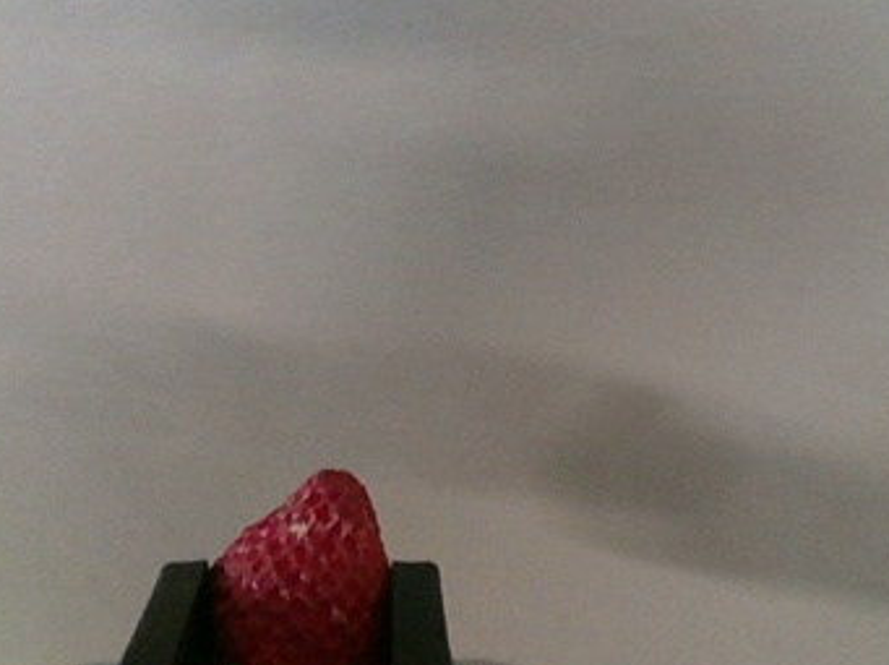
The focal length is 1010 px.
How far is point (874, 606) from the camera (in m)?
0.181
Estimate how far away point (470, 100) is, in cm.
18.5
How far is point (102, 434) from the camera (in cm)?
25.6
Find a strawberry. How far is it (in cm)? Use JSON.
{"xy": [303, 572], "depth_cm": 14.0}
